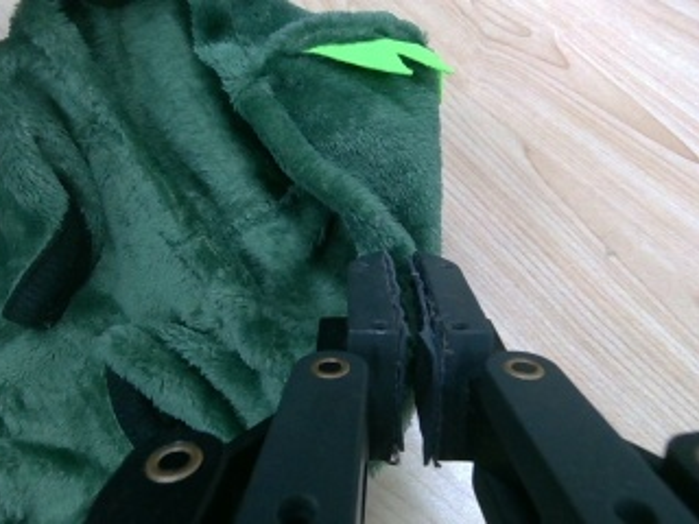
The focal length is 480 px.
1. Give me the direct distance from the spot at pixel (x=676, y=287) to the spot at pixel (x=114, y=328). Give it in centimetres. Tell me briefly.
It comes to 19.6 centimeters.
2. I need to know: is the spot at pixel (x=158, y=193) nearer the camera than the spot at pixel (x=324, y=112) is? Yes or no?
no
3. What's the camera-distance offset of the spot at pixel (x=676, y=287) beyond the spot at pixel (x=114, y=328) (centimetres)? Tell me briefly.
The spot at pixel (x=676, y=287) is 4.7 centimeters farther back.
4. depth from camera for the spot at pixel (x=518, y=389)
Give it in centimetres. Tell me briefly.
Its depth is about 6.5 centimeters.
5. From the camera, how far is the spot at pixel (x=127, y=33) (centimetres)? Tell me briefly.
It's roughly 12.2 centimeters from the lens.
6. Say the depth of the spot at pixel (x=116, y=121). Give it in centimetres. Tell me briefly.
Its depth is about 12.2 centimeters.
7. Could you tell me how far apart the spot at pixel (x=127, y=33) and the spot at pixel (x=518, y=389) really are (centimetres)? Tell me briefly.
roughly 12.5 centimeters
